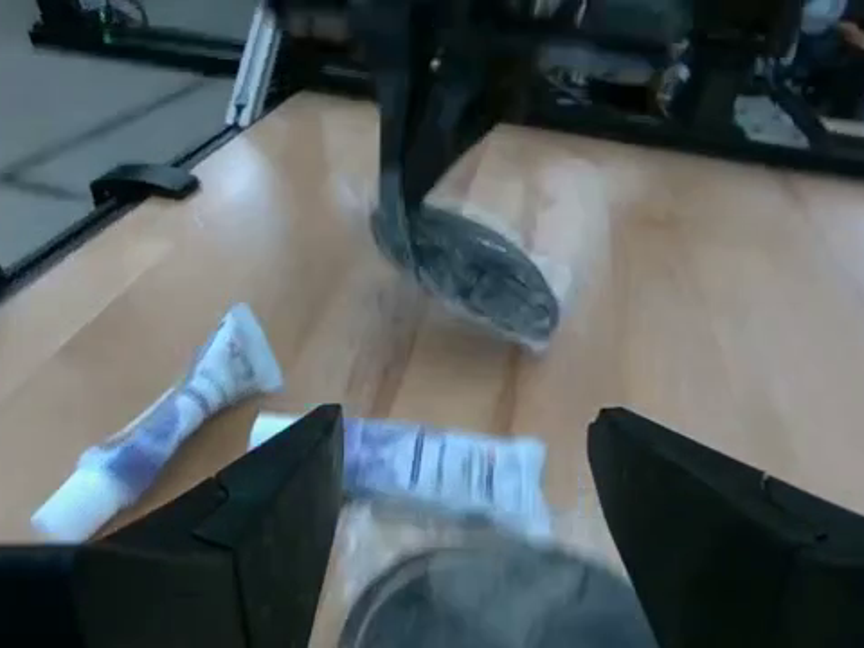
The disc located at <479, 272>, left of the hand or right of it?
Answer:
right
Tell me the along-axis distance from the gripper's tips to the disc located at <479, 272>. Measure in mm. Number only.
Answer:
141
